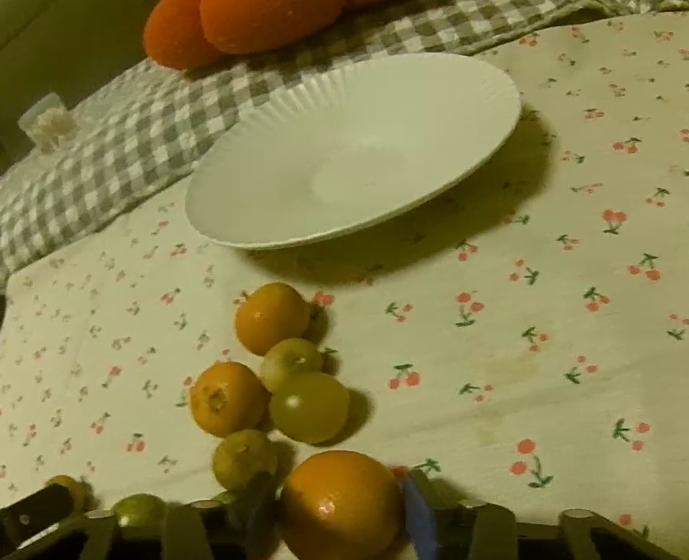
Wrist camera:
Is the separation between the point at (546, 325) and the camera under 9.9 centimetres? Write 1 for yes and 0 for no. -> 0
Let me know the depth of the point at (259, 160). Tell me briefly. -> Roughly 33.6 centimetres from the viewpoint.
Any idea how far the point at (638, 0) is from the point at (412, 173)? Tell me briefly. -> Looks like 32.0 centimetres.
